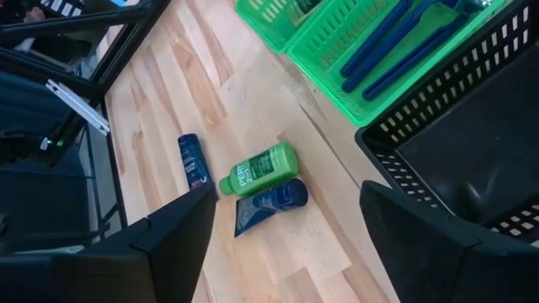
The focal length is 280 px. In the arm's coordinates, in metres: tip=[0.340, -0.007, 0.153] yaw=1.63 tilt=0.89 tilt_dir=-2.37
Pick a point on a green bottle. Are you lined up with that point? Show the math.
Green bottle: at (256, 168)
Going straight down, the gripper lands at: (399, 212)
Offset right in the image ≈ -0.131 m
Offset up in the image ≈ 0.049 m
Image right, in the arm's axes = (cos(yaw), sin(yaw)) = (cos(1.63), sin(1.63)) = (-0.059, 0.998)
Image up, in the arm's axes = (-sin(yaw), cos(yaw)) = (-0.998, -0.059)
Move = offset right × image right + offset up × image up = -0.131 × (-0.059, 0.998) + 0.049 × (-0.998, -0.059) = (-0.041, -0.134) m
New position = tip + move = (0.340, -0.007) + (-0.041, -0.134) = (0.299, -0.141) m
Length of the move = √((-0.041)² + (-0.134)²) = 0.140 m
Lined up (within 0.02 m)? 0.140 ≥ 0.02, so no
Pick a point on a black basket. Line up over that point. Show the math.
Black basket: at (456, 144)
Going straight down, the gripper lands at: (399, 212)
Offset right in the image ≈ 0.048 m
Offset up in the image ≈ 0.050 m
Image right, in the arm's axes = (cos(yaw), sin(yaw)) = (cos(1.63), sin(1.63)) = (-0.059, 0.998)
Image up, in the arm's axes = (-sin(yaw), cos(yaw)) = (-0.998, -0.059)
Move = offset right × image right + offset up × image up = 0.048 × (-0.059, 0.998) + 0.050 × (-0.998, -0.059) = (-0.053, 0.045) m
New position = tip + move = (0.340, -0.007) + (-0.053, 0.045) = (0.287, 0.038) m
Length of the move = √((-0.053)² + 0.045²) = 0.070 m
Lined up before the move (within 0.02 m)? 0.070 ≥ 0.02, so no
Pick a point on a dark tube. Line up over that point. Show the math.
Dark tube: at (269, 202)
Going straight down, the gripper lands at: (399, 212)
Offset right in the image ≈ -0.109 m
Offset up in the image ≈ 0.011 m
Image right, in the arm's axes = (cos(yaw), sin(yaw)) = (cos(1.63), sin(1.63)) = (-0.059, 0.998)
Image up, in the arm's axes = (-sin(yaw), cos(yaw)) = (-0.998, -0.059)
Move = offset right × image right + offset up × image up = -0.109 × (-0.059, 0.998) + 0.011 × (-0.998, -0.059) = (-0.005, -0.109) m
New position = tip + move = (0.340, -0.007) + (-0.005, -0.109) = (0.335, -0.116) m
Length of the move = √((-0.005)² + (-0.109)²) = 0.109 m
Lined up before the move (within 0.02 m)? 0.109 ≥ 0.02, so no
